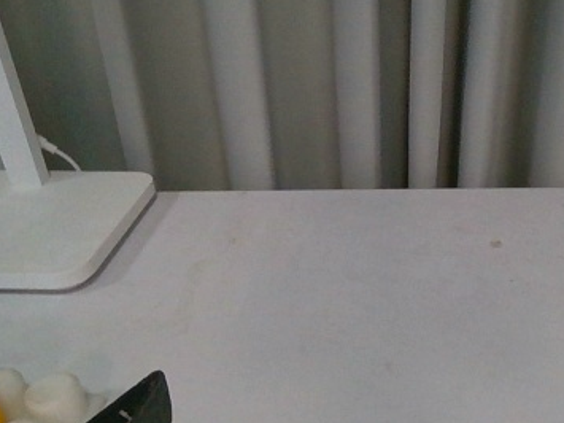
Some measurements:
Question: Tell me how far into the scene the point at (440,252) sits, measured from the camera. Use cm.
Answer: That's 44.0 centimeters.

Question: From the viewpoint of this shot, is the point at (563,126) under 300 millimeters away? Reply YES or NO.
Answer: NO

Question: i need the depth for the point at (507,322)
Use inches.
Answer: 14.4 inches from the camera.

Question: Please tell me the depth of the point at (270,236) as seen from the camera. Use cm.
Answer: Around 48.2 centimeters.

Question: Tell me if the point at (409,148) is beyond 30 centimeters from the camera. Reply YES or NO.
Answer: YES

